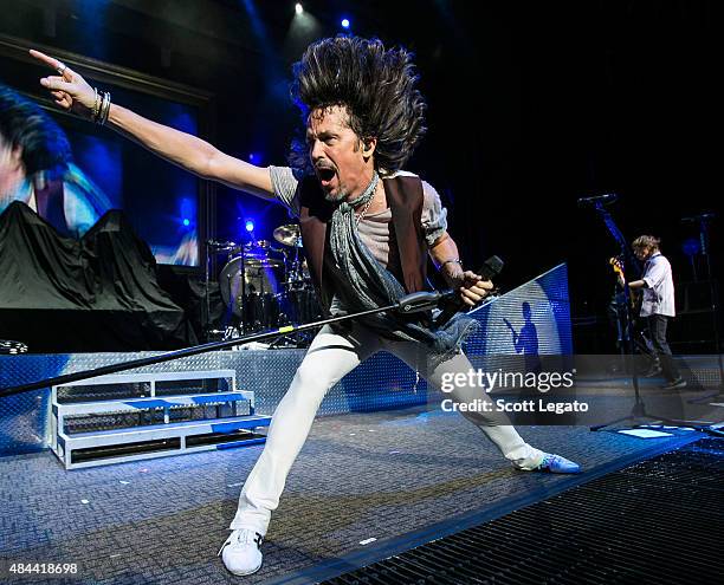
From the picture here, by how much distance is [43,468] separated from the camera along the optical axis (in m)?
3.46

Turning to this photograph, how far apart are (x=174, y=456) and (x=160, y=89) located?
7507 millimetres

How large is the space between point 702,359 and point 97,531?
745 centimetres

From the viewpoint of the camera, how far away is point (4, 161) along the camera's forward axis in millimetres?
7414

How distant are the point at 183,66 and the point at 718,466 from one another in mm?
9968

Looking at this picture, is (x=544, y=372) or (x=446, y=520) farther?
(x=544, y=372)

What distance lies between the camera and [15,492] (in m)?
2.88

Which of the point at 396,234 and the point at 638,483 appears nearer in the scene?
the point at 396,234

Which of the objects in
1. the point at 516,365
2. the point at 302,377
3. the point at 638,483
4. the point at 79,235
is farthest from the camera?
the point at 79,235

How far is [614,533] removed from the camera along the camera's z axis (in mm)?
2023

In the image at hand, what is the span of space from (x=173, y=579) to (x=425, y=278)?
1.56 metres

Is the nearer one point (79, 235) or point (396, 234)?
point (396, 234)

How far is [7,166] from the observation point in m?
7.44

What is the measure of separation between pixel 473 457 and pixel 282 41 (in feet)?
30.8

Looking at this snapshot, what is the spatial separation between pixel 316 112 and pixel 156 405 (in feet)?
9.05

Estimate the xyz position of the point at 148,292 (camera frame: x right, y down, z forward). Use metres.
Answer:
(-3.02, 0.00, 7.17)

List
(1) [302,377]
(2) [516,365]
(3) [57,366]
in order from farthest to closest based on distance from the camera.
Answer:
(2) [516,365]
(3) [57,366]
(1) [302,377]

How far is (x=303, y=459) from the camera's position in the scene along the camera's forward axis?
11.6 feet

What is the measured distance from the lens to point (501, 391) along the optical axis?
674 cm

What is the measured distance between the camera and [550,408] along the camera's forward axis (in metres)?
5.58

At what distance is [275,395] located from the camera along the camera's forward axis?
526cm

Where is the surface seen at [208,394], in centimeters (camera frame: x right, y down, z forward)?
(-133, 89, 441)

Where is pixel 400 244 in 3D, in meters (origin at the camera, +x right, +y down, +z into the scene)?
(0.17, -0.21, 2.24)
